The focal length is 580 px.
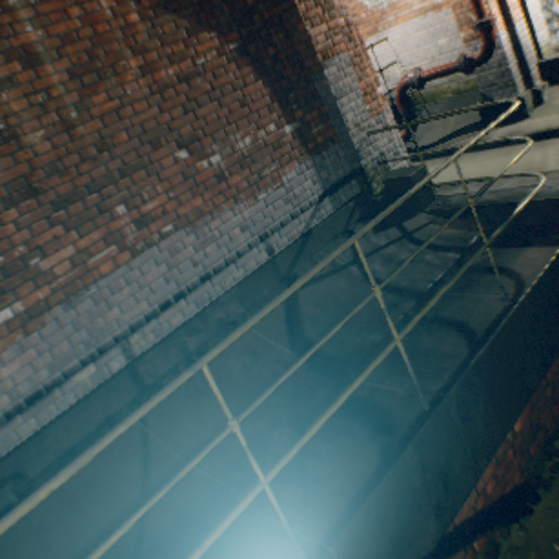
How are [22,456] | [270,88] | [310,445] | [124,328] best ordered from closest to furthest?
[310,445]
[22,456]
[124,328]
[270,88]

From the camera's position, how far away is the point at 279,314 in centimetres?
559

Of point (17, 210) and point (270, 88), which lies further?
point (270, 88)

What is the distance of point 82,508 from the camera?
4.33 m

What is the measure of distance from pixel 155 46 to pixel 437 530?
176 inches

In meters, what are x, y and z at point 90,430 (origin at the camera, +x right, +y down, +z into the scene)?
(-1.47, 1.13, 4.84)

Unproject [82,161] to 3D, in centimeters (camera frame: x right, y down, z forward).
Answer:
(-162, -101, 479)

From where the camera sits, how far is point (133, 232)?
200 inches

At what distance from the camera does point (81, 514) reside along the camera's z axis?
431cm

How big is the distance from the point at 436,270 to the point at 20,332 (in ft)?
11.8

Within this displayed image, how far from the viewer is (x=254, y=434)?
14.6 feet

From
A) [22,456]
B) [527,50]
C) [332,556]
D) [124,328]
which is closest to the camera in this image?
[332,556]

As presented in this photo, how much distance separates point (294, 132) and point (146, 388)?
300 centimetres

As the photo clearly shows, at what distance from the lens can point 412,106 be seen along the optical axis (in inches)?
456

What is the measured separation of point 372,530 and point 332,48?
4789 mm

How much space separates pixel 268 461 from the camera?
4.21 metres

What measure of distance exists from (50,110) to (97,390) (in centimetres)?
228

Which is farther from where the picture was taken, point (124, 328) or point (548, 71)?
point (548, 71)

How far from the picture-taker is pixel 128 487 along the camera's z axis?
4413mm

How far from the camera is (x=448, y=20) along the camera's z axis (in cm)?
996

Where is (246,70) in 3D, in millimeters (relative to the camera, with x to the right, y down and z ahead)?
(-334, -2178, 5766)

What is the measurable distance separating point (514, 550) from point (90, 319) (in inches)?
141
